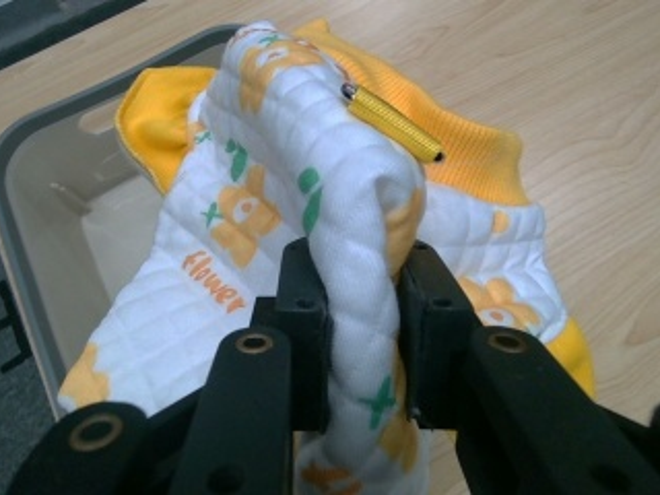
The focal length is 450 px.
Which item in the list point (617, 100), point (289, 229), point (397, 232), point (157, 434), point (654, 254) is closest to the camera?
point (157, 434)

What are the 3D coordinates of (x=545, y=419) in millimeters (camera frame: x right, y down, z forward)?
(27, 21, 56)

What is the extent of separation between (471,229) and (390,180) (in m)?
0.06

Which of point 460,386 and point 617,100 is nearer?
point 460,386

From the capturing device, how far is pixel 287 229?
4.53 inches

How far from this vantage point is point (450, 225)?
123 millimetres

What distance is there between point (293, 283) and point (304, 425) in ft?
0.08

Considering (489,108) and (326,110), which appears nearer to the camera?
(326,110)

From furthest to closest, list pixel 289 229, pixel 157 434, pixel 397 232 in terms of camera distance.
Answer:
pixel 289 229 > pixel 397 232 > pixel 157 434

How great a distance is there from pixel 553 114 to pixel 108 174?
35.0 centimetres

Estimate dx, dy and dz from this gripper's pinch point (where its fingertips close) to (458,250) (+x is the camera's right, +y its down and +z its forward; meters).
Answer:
(0.031, -0.007, 0.012)

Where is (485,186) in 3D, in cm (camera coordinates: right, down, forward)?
(4.6, -1.8, 13.4)

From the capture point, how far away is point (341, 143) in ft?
0.27

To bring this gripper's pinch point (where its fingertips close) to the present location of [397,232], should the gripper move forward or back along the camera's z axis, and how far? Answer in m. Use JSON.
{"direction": "back", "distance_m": 0.030}

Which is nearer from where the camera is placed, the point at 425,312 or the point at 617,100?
the point at 425,312

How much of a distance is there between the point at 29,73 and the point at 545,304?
468 mm

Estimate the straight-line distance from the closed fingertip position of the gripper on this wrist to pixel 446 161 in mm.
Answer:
48

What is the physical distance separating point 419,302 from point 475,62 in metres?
0.36

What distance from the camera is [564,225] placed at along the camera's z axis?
0.33 m

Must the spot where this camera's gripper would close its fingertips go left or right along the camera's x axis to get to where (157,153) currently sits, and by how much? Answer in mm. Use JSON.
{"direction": "left", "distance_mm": 72}

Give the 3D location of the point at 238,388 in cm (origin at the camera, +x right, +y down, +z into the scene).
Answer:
(-1.3, 1.9, 6.0)

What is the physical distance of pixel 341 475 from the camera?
8.2 cm

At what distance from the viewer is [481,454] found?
0.231 feet

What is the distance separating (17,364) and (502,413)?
3.638 feet

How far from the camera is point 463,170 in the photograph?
0.13m

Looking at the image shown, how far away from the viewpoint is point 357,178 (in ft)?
0.25

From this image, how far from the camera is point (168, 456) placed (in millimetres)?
63
